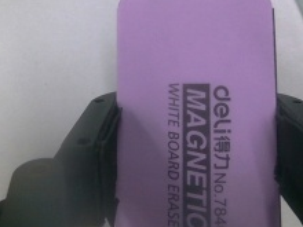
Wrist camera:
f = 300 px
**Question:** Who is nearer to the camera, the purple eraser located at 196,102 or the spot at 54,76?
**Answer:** the purple eraser located at 196,102

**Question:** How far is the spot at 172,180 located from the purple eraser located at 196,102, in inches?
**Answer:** 0.9 in

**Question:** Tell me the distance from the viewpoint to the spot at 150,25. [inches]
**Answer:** 3.4 in

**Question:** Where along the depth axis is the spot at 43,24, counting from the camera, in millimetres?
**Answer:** 159 mm

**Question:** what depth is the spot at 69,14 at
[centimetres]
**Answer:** 15.9 cm

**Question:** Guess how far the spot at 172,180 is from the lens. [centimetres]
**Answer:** 8.0 cm

